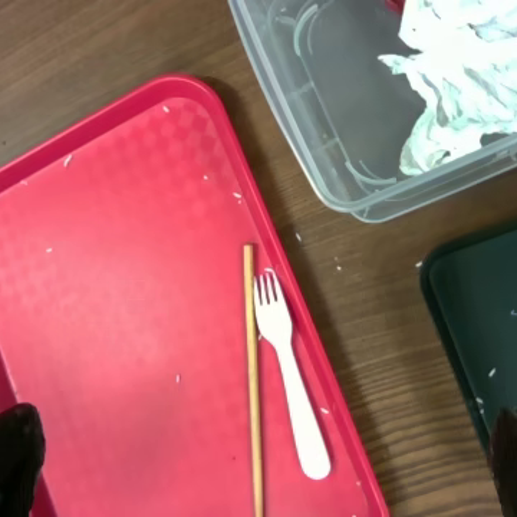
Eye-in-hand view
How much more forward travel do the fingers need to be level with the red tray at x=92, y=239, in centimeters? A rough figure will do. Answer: 30
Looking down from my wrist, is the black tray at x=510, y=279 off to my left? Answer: No
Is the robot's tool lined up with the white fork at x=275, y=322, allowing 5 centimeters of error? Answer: No
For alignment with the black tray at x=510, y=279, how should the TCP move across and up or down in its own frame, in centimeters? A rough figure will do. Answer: 17 to the right / 8 down
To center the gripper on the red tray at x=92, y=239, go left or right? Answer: left
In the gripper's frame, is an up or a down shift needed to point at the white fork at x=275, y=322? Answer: down
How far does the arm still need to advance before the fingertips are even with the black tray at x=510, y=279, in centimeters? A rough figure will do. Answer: 21
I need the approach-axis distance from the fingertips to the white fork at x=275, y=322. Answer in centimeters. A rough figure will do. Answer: 23
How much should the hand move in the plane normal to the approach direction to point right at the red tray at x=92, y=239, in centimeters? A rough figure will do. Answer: 15 to the left / 8 down
